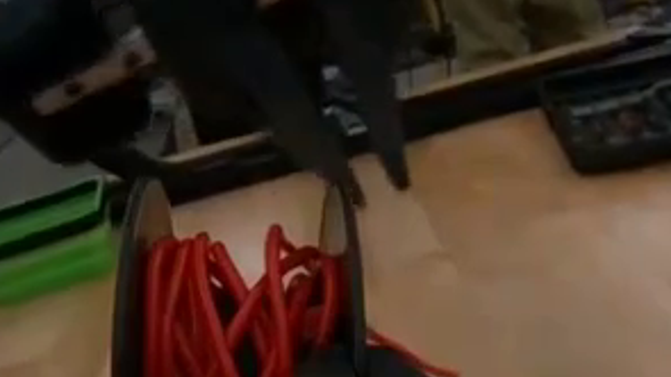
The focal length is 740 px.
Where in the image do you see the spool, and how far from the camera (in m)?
(340, 285), 0.117 m

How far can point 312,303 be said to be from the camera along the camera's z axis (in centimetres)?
11.8

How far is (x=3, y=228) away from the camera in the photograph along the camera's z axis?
62.4 cm

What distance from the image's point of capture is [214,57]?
0.21 m

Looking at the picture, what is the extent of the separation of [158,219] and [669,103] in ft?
1.63

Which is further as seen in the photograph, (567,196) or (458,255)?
(567,196)

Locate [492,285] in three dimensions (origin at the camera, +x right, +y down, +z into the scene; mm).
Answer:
(86, 54, 415)

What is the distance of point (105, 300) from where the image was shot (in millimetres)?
518

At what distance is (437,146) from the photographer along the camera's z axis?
26.18 inches

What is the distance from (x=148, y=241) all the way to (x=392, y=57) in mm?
114

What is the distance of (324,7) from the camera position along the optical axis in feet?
0.73

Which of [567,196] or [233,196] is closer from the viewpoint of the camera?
[567,196]

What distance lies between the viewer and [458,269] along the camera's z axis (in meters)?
0.44

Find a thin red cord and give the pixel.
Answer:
(224,353)

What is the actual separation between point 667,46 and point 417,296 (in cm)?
41.0

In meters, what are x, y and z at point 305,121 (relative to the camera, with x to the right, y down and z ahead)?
(-0.009, -0.018, 0.211)

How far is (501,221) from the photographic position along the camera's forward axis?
48.7 centimetres

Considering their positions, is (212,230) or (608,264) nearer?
(608,264)

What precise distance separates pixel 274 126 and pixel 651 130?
0.38 meters
